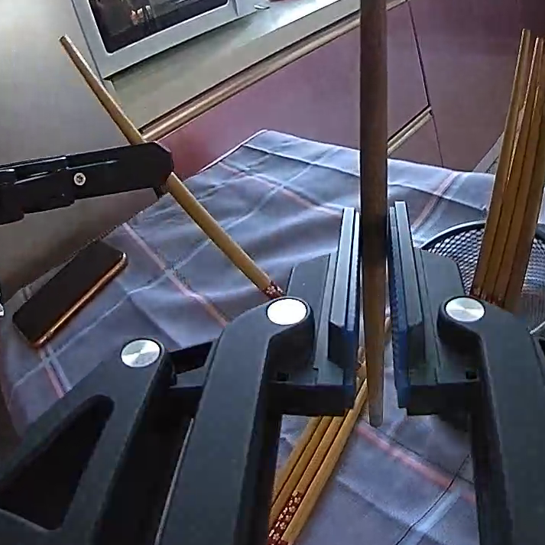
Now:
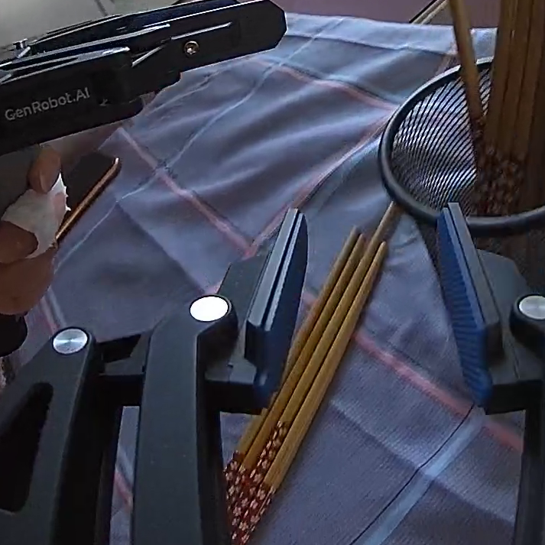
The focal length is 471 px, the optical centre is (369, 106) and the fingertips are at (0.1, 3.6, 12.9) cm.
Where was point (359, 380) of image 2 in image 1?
[360, 462]
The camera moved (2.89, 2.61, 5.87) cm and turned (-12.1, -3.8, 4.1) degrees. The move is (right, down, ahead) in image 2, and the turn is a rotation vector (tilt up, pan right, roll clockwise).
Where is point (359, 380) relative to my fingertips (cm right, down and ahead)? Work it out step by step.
In image 1: (360, 462)
Lens distortion: too large to triangulate
Estimated depth: about 19.8 cm
Right of the camera: about -0.5 cm
Down from the camera: about 13.2 cm
Offset = (right, down, depth) - fingertips = (-0.5, 13.2, 19.8) - (0.1, 3.6, 12.9) = (-0.6, 9.6, 6.9) cm
Would closing now pinch that exact spot? no
